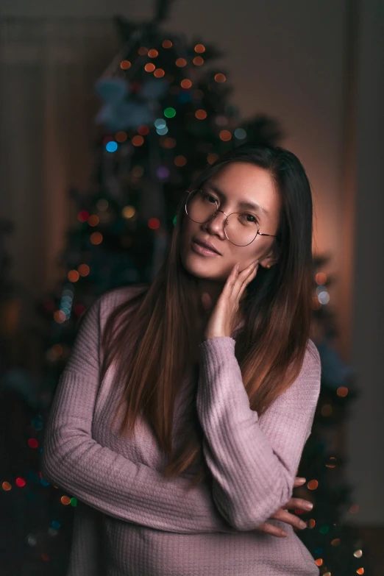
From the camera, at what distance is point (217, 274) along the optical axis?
5.01 feet

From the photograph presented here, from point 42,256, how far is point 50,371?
1.33m

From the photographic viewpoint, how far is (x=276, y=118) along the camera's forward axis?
13.0 ft

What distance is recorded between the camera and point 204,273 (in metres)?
1.51

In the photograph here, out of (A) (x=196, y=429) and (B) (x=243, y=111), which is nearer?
(A) (x=196, y=429)

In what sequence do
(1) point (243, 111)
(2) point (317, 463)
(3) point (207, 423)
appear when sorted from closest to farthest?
(3) point (207, 423) → (2) point (317, 463) → (1) point (243, 111)

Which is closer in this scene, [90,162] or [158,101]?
[158,101]

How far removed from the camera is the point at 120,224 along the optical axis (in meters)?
2.80

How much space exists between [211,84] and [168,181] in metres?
0.47

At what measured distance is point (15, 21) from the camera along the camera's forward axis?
4.04 m

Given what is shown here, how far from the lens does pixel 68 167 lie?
4172mm

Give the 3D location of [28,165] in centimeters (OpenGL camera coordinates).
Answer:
(-106, 79, -417)

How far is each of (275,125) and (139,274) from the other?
36.1 inches

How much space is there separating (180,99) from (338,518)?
79.6 inches

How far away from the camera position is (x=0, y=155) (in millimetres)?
4102

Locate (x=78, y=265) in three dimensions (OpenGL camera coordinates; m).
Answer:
(-0.51, 0.10, -2.88)

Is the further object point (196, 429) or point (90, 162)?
point (90, 162)

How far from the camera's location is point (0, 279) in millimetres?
3576

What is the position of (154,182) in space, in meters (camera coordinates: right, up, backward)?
(-0.16, 0.47, -2.86)

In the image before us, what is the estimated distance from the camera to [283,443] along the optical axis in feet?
4.34

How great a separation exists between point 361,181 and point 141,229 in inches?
62.9

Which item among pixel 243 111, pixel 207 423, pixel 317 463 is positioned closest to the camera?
pixel 207 423

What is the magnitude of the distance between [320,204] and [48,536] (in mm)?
2437
